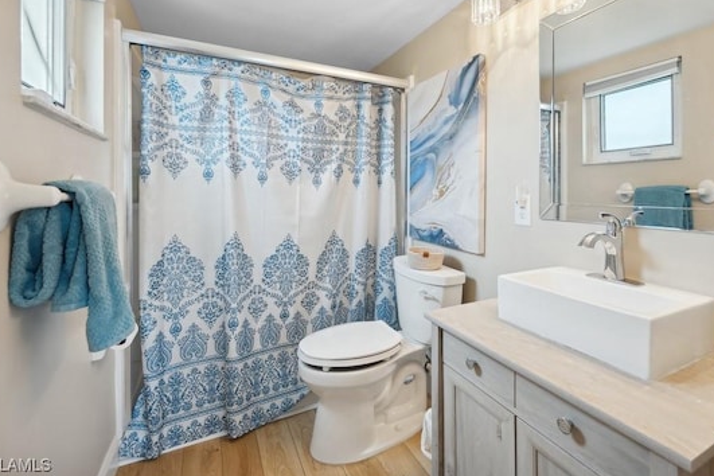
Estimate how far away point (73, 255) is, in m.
0.800
